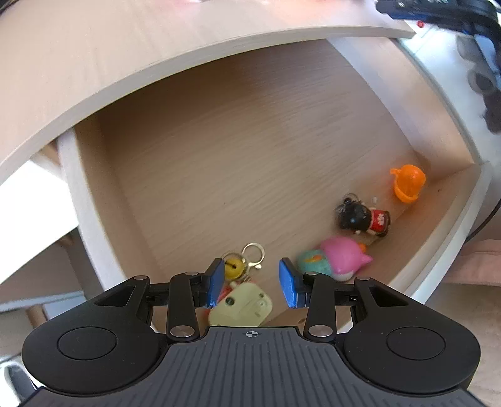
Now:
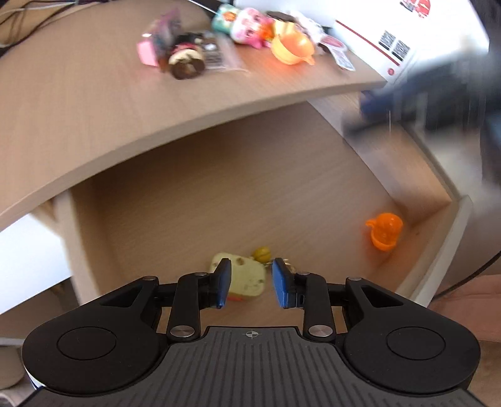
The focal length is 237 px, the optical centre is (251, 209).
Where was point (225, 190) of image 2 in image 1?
[245, 128]
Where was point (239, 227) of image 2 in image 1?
[260, 167]
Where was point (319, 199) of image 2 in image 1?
[341, 141]
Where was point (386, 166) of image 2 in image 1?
[410, 116]
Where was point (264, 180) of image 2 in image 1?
[285, 118]
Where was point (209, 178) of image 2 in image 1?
[227, 115]
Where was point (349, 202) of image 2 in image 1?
[371, 147]
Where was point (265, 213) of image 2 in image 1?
[287, 153]
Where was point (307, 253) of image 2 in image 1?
[328, 197]
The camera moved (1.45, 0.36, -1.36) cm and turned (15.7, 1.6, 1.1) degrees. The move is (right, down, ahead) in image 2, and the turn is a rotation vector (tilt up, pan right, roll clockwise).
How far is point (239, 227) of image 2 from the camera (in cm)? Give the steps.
Match in image 1: (260, 167)
Lens distortion: small
With the camera's turn undone = (260, 167) rotated by (-15.7, -1.6, -1.1) degrees = (253, 232)
Parallax in x = 253 − 239 = 14 px
Pixels from centre = 253 − 251 = 2 px
Depth = (focal length × move right − pixels from centre × move ahead) ÷ parallax = (237 × 1.45 − 2 × (-1.36)) ÷ 14 = (343.65 − (-2.72)) ÷ 14 = 346.37 ÷ 14 = 24.7 cm
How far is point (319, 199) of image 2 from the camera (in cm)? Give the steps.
Match in image 1: (341, 141)
Lens distortion: too large to triangulate
Depth by eye ≈ 29.8 cm
